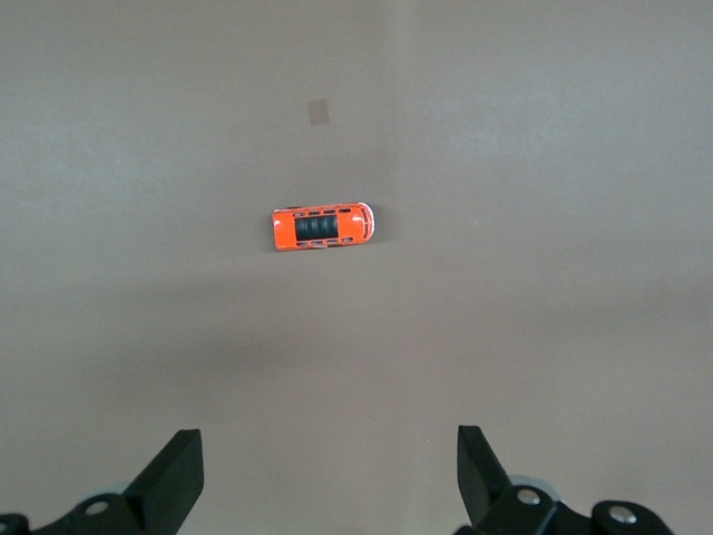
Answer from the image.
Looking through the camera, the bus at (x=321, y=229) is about 51.0 centimeters away.
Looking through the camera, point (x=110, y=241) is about 55.2 centimeters away.
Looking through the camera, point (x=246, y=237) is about 55.5 centimeters away.
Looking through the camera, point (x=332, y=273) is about 56.8 centimeters away.
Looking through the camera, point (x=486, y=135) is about 52.9 centimeters away.
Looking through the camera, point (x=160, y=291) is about 56.7 centimeters away.
